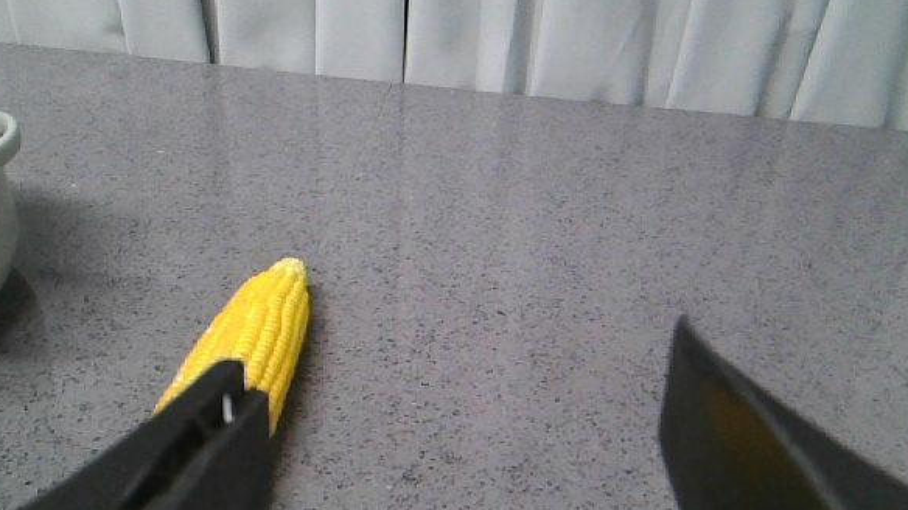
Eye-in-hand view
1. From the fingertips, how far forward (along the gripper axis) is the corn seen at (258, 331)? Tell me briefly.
That'd be 22.8 cm.
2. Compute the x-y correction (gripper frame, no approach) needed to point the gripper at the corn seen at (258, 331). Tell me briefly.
Go 9.6 cm left and 12.1 cm down.
